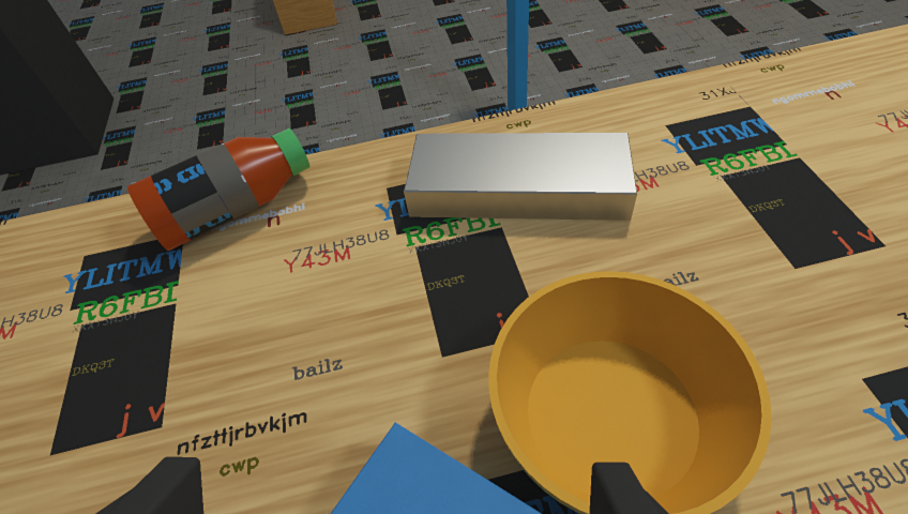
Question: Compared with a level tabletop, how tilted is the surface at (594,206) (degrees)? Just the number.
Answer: 90

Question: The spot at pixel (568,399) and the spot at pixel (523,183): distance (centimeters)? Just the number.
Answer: 13

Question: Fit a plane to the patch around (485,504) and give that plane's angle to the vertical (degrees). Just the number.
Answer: 90

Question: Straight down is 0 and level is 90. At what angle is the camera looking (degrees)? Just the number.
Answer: 39

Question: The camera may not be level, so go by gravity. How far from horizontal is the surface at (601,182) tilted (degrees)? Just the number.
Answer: 0

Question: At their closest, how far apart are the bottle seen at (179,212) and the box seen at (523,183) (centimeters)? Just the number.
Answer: 7

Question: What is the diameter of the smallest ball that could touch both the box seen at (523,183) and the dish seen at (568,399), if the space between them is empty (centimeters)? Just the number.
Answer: 7

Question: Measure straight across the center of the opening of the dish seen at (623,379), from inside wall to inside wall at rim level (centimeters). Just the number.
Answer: 11

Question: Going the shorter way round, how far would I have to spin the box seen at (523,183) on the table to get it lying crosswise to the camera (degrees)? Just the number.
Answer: 6

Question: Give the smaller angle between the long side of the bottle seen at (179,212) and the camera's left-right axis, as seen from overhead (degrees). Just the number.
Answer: 34

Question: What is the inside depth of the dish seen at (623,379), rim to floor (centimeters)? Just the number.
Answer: 4

